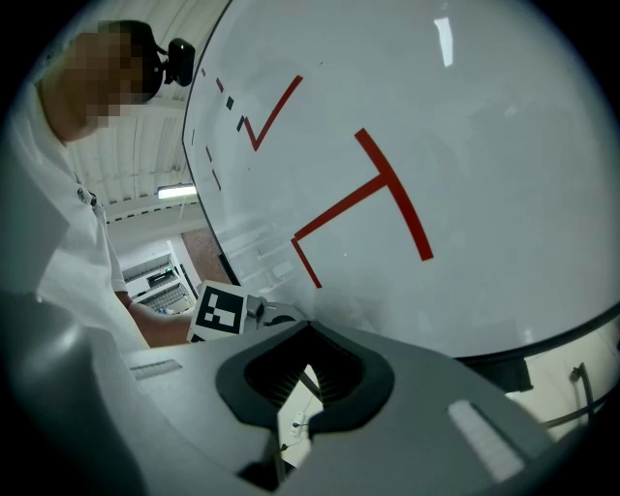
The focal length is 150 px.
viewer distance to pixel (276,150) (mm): 162
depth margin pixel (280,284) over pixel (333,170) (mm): 146
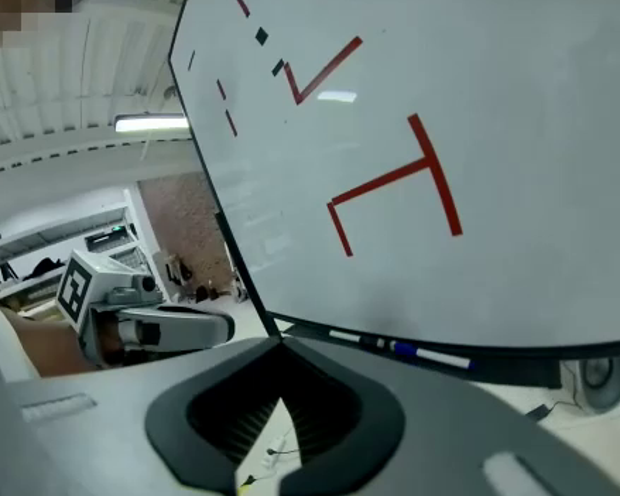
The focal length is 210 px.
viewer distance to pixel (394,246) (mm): 247
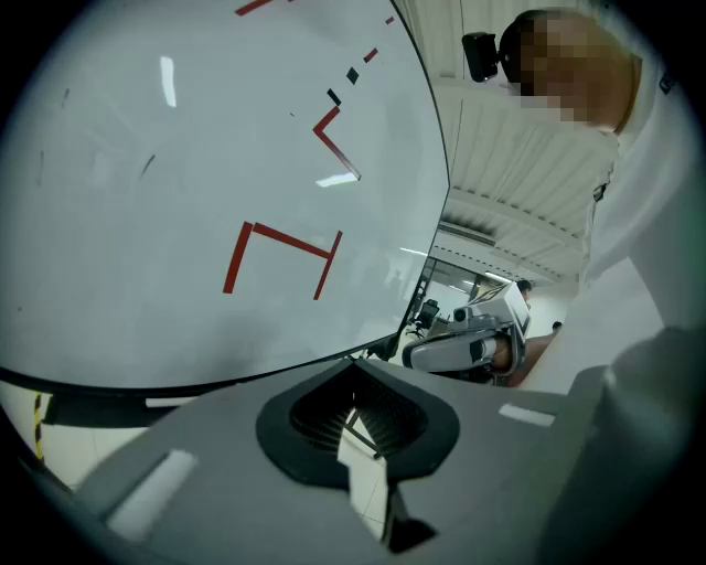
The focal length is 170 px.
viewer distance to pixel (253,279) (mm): 180
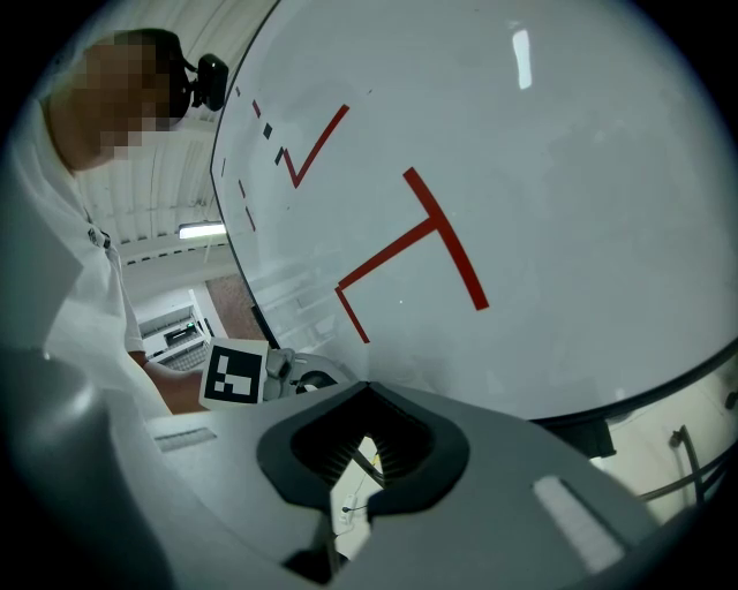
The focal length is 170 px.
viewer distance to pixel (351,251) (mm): 181
